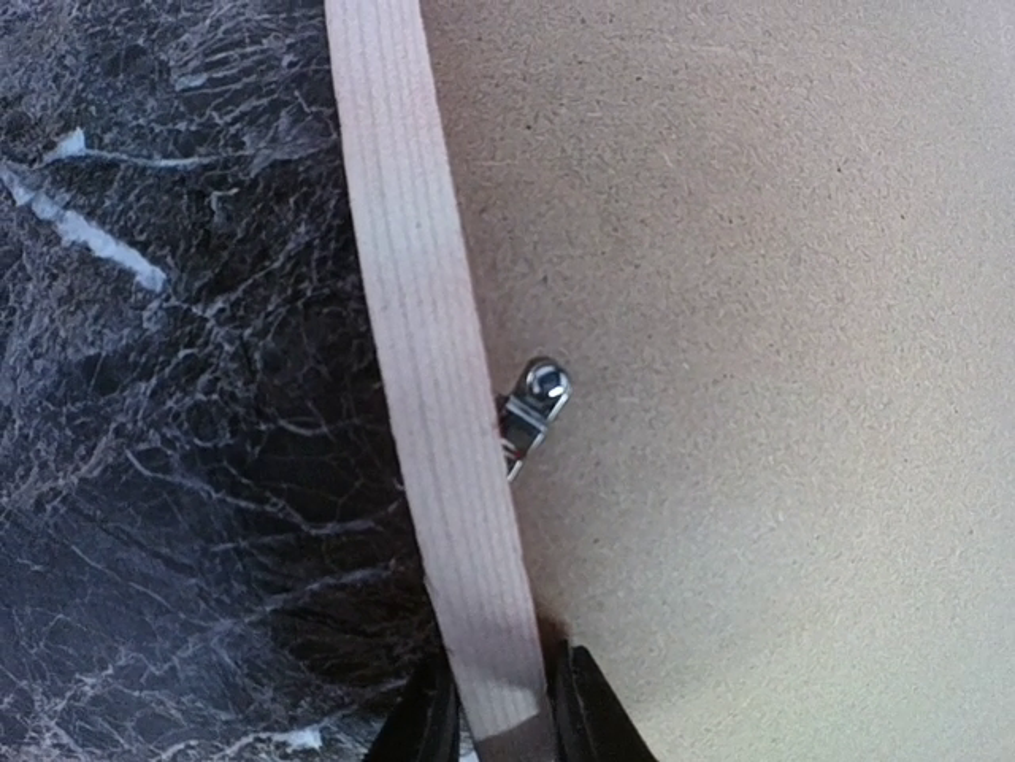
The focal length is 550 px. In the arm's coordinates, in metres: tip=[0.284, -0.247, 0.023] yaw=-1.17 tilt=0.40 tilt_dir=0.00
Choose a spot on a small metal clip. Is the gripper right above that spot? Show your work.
Small metal clip: at (530, 408)
Where the gripper would land: (506, 671)
Offset right in the picture ~ 0.005 m
Offset up in the picture ~ 0.049 m
Picture right, in the arm's axes = (cos(yaw), sin(yaw)) = (cos(-1.17), sin(-1.17)) = (0.390, -0.921)
Picture up, in the arm's axes = (-sin(yaw), cos(yaw)) = (0.921, 0.390)
Move = offset right * picture right + offset up * picture up = 0.005 * (0.390, -0.921) + 0.049 * (0.921, 0.390) = (0.047, 0.015) m
Goal = tip + move = (0.284, -0.247) + (0.047, 0.015) = (0.331, -0.232) m
Length of the move = sqrt(0.047**2 + 0.015**2) = 0.049 m
Lined up (within 0.02 m)? 0.049 >= 0.02, so no
